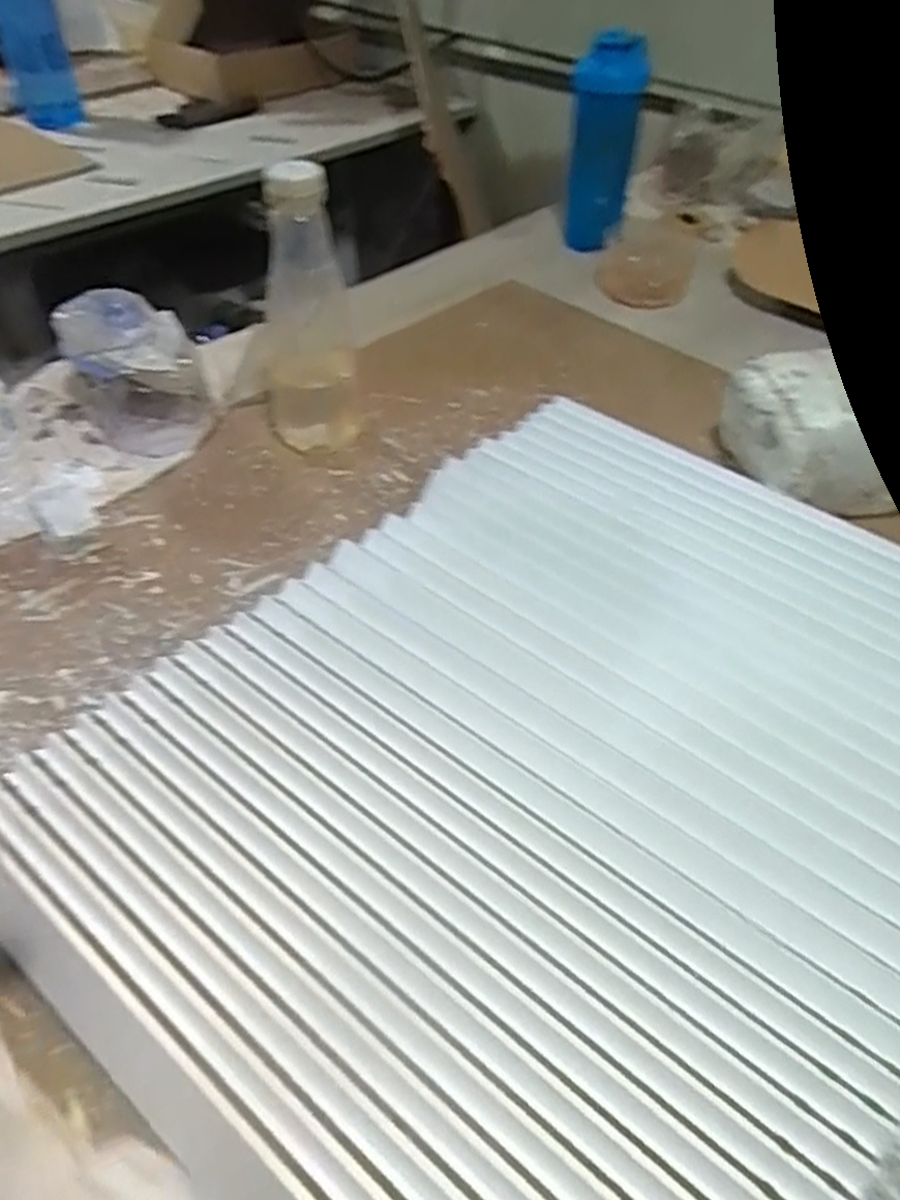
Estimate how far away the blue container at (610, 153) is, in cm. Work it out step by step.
Edges: (613, 29), (598, 251)
True size ≈ 25.7 cm
Size in the image = sqrt((613 - 598)^2 + (251 - 29)^2) = 223 px
Focal length ≈ 790 px
Depth = focal length * true size / size in the image = 790 * 25.7 / 223 = 91.0 cm
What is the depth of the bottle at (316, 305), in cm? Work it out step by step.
Edges: (300, 160), (315, 451)
True size ≈ 23.7 cm
Size in the image = sqrt((315 - 300)^2 + (451 - 160)^2) = 291 px
Depth = focal length * true size / size in the image = 790 * 23.7 / 291 = 64.3 cm
